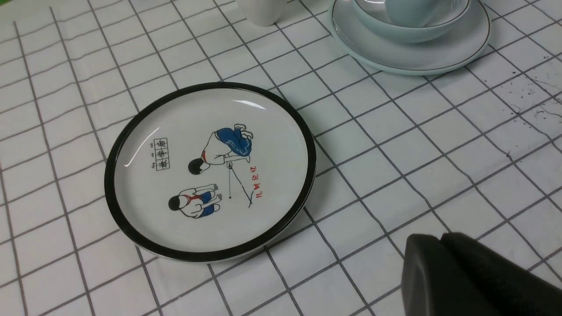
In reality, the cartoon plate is 19.1 cm wide.
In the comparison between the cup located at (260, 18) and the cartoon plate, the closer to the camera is the cartoon plate.
